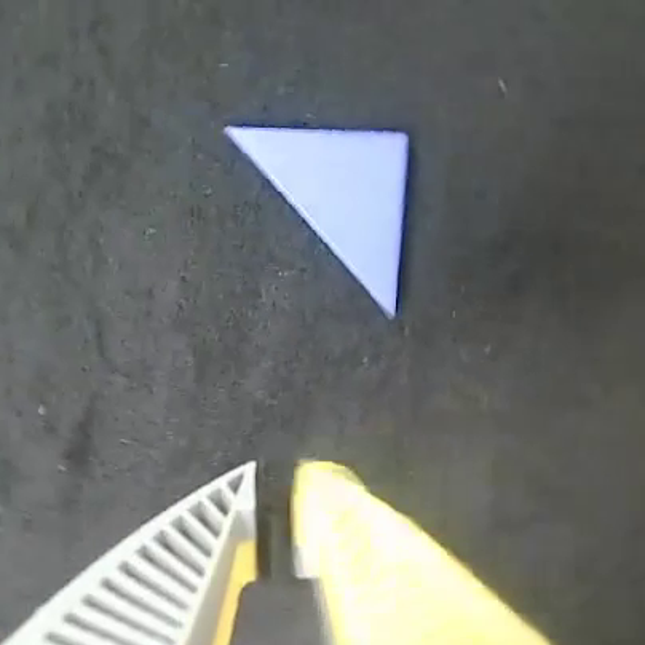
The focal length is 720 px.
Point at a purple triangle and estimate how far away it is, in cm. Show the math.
Location: (345, 195)
Edges: (307, 224), (407, 135)
Apparent span = sqrt((407 - 307)^2 + (224 - 135)^2) = 134 px
Real span: about 3.6 cm
Distance = focal length * real span / apparent span = 720 * 3.6 / 134 = 19.3 cm
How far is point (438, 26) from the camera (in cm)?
19.2
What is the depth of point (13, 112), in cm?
20.0
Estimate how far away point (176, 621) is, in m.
0.091
